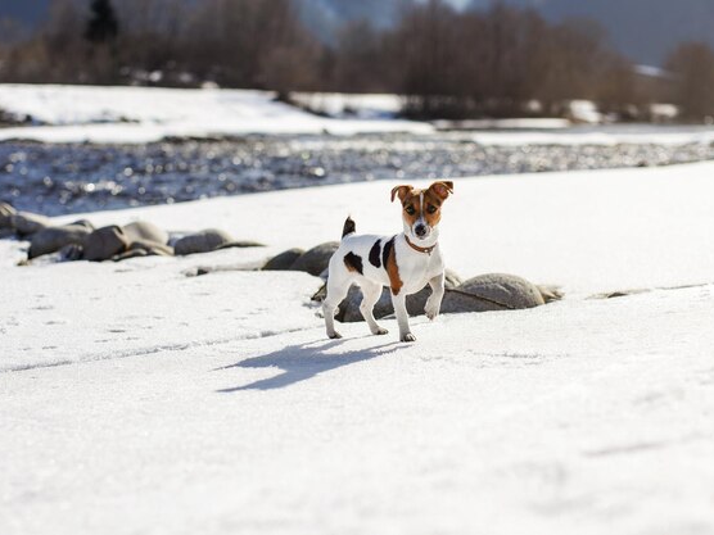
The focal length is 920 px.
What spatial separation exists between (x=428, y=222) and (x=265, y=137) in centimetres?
2812

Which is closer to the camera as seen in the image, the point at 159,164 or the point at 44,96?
the point at 159,164

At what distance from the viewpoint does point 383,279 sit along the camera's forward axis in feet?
16.9

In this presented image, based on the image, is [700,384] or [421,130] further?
[421,130]

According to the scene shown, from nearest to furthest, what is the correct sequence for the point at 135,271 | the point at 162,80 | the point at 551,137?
the point at 135,271 → the point at 551,137 → the point at 162,80

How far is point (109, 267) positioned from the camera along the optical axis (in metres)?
8.52

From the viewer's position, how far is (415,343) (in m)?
5.04

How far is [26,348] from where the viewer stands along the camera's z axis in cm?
580

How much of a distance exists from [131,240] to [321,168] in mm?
12132

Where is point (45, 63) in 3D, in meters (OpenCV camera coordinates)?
(-20.32, -13.32, 60.14)

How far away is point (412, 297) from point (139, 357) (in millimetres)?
2021

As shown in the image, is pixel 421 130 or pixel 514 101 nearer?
pixel 421 130

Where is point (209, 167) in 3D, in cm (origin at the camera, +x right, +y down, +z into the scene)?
(-348, -237, 2181)

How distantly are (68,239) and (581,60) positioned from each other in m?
71.9

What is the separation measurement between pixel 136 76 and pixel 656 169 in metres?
58.1

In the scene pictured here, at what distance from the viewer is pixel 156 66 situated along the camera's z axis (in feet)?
238

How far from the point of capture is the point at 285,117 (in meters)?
45.6

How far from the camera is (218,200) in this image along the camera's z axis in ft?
44.8

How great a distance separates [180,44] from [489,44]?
2843 centimetres

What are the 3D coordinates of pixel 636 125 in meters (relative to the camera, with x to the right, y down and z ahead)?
(15.12, -7.72, 50.09)

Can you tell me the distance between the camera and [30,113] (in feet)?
127

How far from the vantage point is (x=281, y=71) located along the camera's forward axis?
55663 mm

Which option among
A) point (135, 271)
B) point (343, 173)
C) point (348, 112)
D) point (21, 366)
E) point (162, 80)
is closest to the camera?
point (21, 366)
